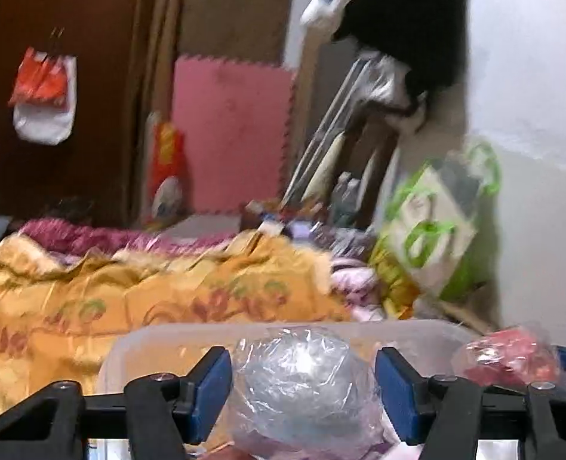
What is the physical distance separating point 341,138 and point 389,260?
75.8 cm

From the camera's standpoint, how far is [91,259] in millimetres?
1049

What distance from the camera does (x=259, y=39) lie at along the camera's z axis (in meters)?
2.58

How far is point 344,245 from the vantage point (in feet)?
4.61

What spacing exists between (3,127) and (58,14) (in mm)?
647

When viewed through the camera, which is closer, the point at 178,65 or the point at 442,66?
the point at 442,66

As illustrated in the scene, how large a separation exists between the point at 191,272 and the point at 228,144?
67.62 inches

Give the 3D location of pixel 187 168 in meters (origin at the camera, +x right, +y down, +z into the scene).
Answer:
(-0.577, -0.370, 2.630)

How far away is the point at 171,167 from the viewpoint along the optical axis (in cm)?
244.1

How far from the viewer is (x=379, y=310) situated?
105.7cm

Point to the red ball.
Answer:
(508, 358)

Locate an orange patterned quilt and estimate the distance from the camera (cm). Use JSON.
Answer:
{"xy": [92, 304], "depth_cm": 89.0}

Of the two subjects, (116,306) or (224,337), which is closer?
(224,337)

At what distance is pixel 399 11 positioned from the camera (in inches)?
42.55

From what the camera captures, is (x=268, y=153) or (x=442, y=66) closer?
(x=442, y=66)

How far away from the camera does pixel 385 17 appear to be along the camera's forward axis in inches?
42.27

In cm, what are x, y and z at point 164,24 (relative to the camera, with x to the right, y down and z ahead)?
(-67.3, -116.4, 226.6)

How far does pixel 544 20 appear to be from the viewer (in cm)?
83.4

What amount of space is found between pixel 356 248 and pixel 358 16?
70.1 cm

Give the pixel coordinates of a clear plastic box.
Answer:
(158, 352)
